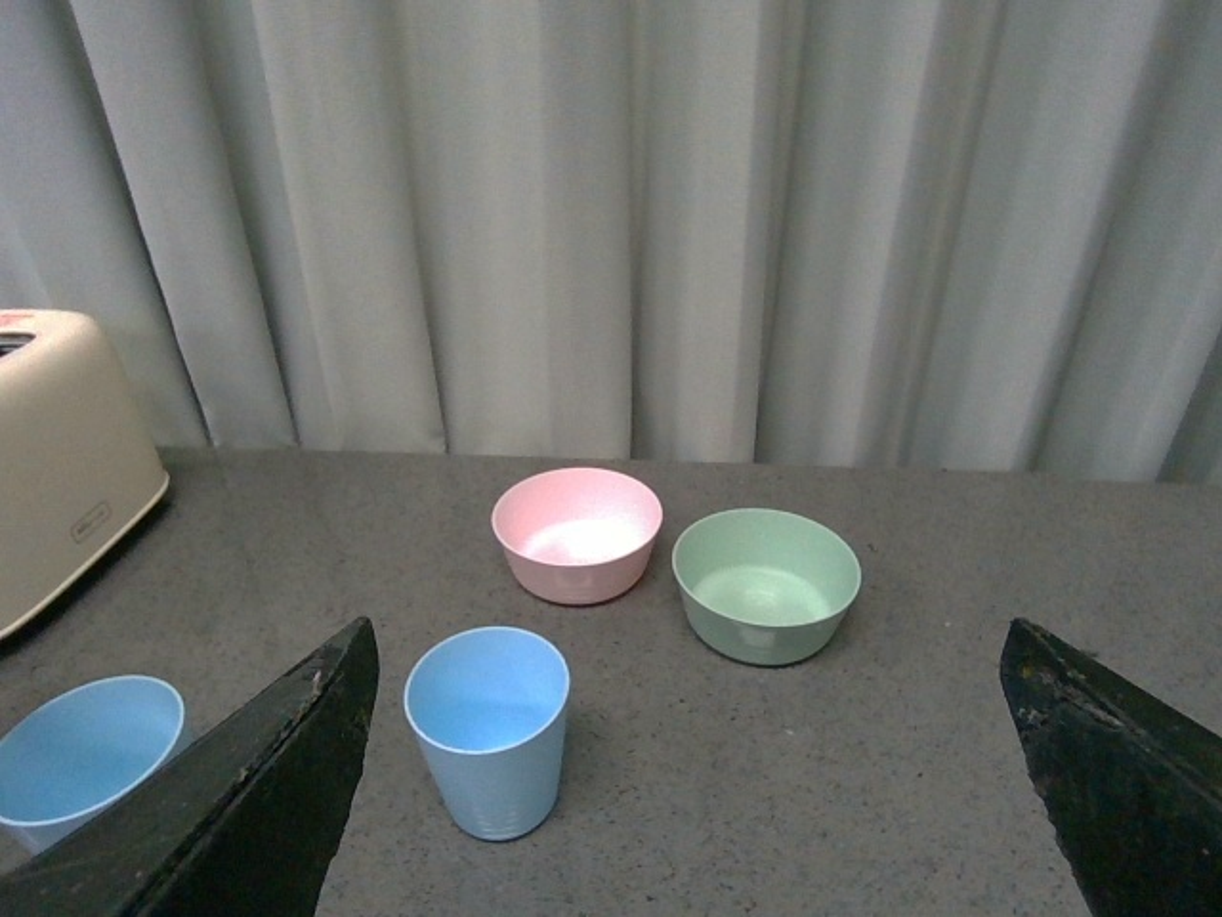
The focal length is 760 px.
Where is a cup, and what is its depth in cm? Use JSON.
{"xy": [485, 696], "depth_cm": 40.3}
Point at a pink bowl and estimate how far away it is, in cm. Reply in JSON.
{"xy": [575, 530], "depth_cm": 59.5}
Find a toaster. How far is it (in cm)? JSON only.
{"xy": [83, 472], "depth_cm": 53.5}
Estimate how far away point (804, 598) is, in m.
0.521
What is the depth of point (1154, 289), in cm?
61.2
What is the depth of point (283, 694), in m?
0.081
